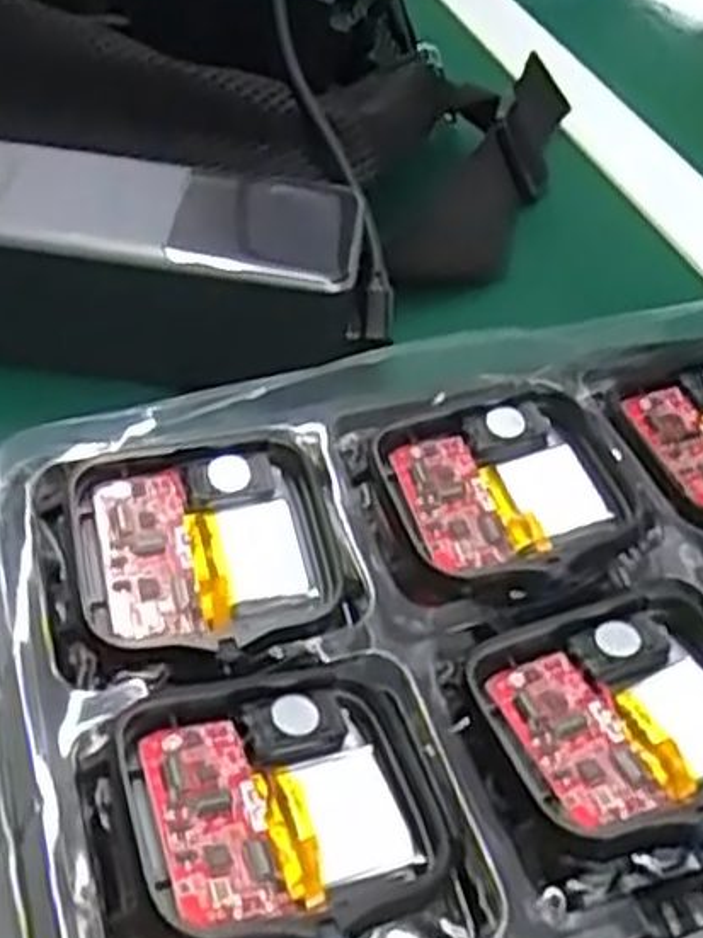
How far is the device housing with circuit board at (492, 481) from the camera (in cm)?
20.4
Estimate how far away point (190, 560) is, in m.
0.182
